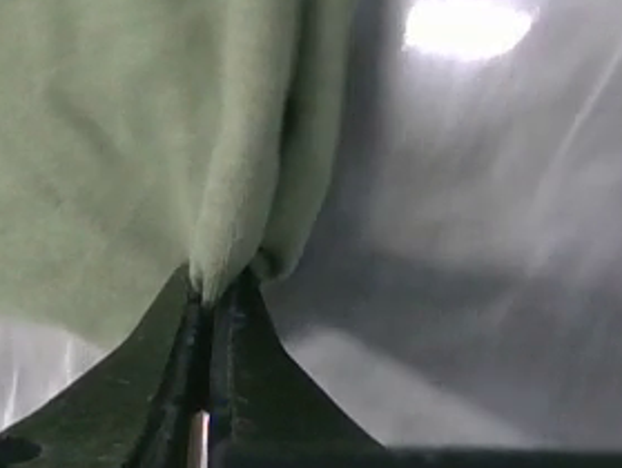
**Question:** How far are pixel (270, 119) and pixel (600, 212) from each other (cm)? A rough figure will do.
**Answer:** 5

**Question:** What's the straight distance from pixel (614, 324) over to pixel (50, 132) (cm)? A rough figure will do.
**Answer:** 10

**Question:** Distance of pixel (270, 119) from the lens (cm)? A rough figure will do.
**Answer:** 13

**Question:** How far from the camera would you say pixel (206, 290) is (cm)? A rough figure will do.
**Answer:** 13

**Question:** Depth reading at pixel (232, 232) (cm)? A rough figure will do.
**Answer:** 13

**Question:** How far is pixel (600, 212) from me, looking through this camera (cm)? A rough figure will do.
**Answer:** 12

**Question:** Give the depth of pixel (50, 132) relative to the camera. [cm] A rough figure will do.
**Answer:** 15

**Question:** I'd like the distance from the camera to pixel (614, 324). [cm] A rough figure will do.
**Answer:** 12

